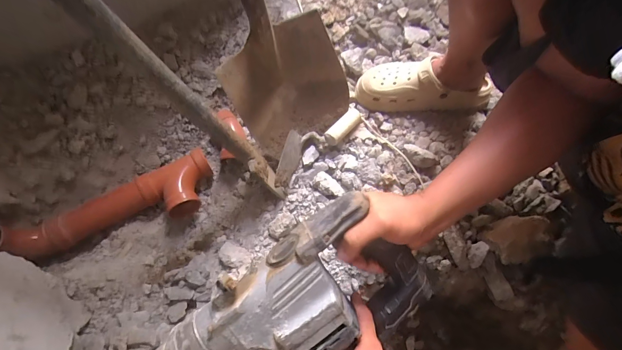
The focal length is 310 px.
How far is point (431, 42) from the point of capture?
2.637ft

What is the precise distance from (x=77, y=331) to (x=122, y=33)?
0.460m

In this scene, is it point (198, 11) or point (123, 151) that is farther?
point (198, 11)

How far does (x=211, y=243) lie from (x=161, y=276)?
106 millimetres

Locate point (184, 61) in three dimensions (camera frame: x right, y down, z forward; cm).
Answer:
(-29.2, -26.1, 71.0)

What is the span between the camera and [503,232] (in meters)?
0.529

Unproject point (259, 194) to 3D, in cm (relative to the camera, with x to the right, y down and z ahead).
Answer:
(-10.4, 4.0, 62.0)

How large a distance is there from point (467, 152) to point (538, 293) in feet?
1.250

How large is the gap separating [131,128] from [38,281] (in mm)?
329

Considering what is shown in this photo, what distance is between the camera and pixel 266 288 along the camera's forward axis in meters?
0.329

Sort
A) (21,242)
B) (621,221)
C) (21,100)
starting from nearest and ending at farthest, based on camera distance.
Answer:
(621,221) → (21,242) → (21,100)

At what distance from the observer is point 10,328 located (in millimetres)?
377

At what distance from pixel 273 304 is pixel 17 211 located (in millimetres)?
526

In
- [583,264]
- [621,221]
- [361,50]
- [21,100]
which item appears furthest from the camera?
[361,50]

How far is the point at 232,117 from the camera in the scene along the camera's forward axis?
68.5cm

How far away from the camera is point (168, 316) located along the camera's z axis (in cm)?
53.7

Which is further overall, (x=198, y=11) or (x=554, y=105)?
(x=198, y=11)

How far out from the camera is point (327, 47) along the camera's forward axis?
22.89 inches

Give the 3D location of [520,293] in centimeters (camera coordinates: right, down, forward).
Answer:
(37.0, 21.0, 54.2)

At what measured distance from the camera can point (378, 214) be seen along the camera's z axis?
1.070ft

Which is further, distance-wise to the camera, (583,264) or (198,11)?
(198,11)

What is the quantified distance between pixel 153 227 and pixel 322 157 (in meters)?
0.367

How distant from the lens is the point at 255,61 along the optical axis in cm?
52.8
